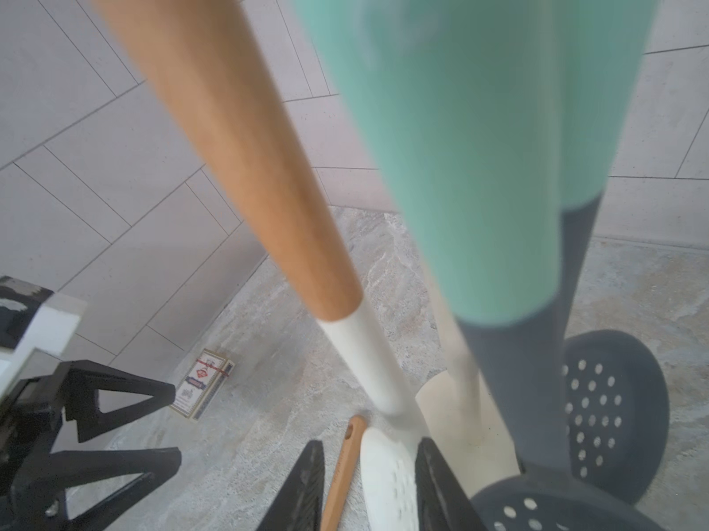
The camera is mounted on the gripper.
Relative to the jaws, the side-to-side position of the wooden handle seen at (350,450) is 0.02 m left.
Projected onto the approach axis, the distance from the fingertips to the wooden handle seen at (350,450) comes to 0.15 m.
